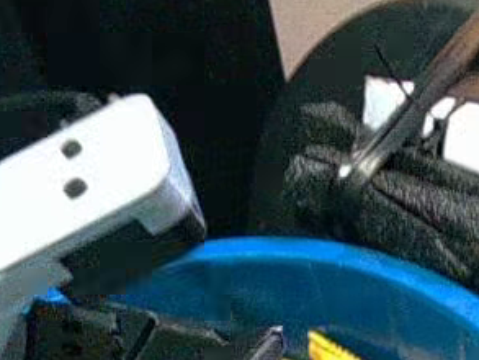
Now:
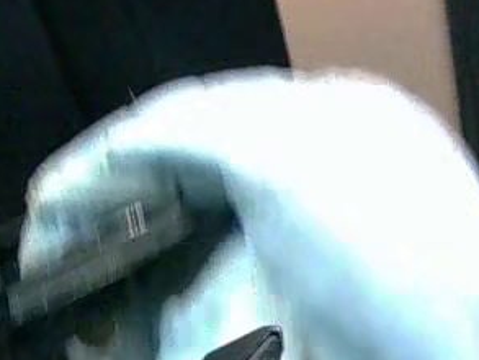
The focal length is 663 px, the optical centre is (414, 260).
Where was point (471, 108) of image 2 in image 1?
out of view
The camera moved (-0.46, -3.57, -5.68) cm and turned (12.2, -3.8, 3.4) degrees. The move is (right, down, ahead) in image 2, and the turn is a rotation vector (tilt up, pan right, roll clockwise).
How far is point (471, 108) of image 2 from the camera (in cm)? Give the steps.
In image 1: out of view, so can't triangulate
Depth ≈ 89.2 cm
